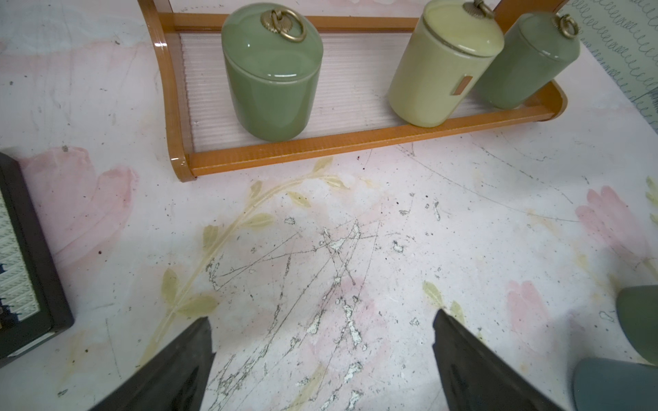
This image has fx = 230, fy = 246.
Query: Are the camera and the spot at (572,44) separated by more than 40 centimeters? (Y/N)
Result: N
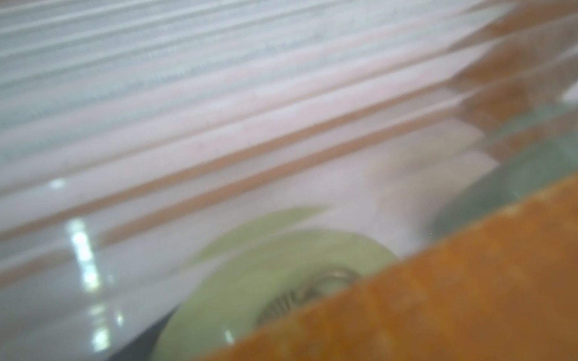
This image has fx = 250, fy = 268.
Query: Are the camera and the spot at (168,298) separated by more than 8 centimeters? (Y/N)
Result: Y
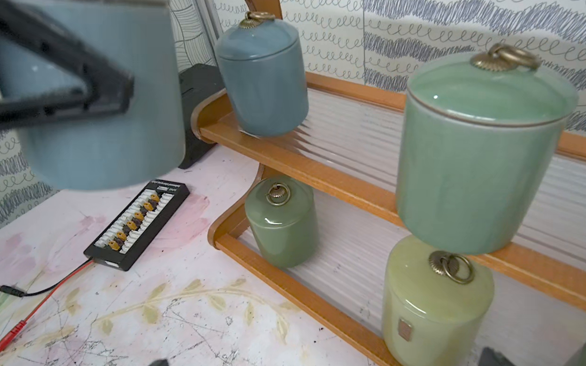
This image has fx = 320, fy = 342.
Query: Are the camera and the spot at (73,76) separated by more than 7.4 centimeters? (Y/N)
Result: Y
